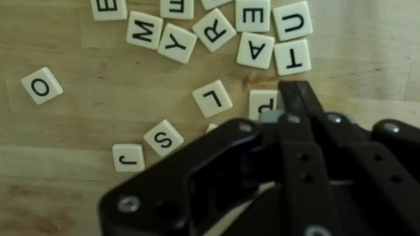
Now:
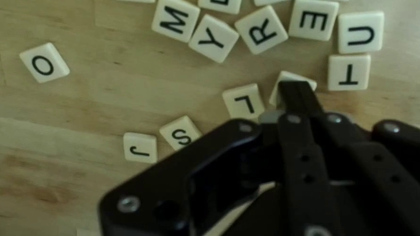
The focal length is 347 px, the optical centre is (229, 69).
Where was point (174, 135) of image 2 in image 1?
[156, 138]
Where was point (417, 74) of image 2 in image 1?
[350, 51]
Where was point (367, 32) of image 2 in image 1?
[298, 19]
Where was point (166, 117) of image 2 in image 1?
[148, 124]
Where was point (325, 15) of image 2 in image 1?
[261, 10]
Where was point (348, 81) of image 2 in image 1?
[294, 64]
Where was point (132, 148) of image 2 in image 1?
[121, 158]
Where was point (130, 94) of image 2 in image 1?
[115, 106]
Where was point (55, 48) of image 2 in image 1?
[50, 71]
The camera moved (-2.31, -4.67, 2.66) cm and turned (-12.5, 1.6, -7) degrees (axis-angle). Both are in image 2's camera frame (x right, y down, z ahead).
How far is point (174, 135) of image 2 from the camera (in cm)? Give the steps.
Same point in image 1: (156, 138)
Lens distortion: small
Corrected for the turn = (156, 138) rotated by (12.5, -1.6, 7) degrees = (144, 52)
Shift in y = 52 - 135 = -83 px
Pixels from centre = 52 - 69 = -17 px
Depth = (focal length × move down - pixels from centre × move ahead) / shift = (347 × (-4.67) - (-17) × 2.66) / (-83) = (-1620.49 - (-45.22)) / (-83) = -1575.27 / (-83) = 19.0 cm
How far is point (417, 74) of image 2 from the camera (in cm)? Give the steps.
Same point in image 1: (350, 51)
Lens distortion: small
Corrected for the turn = (350, 51) rotated by (12.5, -1.6, 7) degrees = (349, -11)
Shift in y = -11 - 74 = -85 px
Pixels from centre = -11 - 69 = -80 px
Depth = (focal length × move down - pixels from centre × move ahead) / shift = (347 × (-4.67) - (-80) × 2.66) / (-85) = (-1620.49 - (-212.8)) / (-85) = -1407.69 / (-85) = 16.6 cm
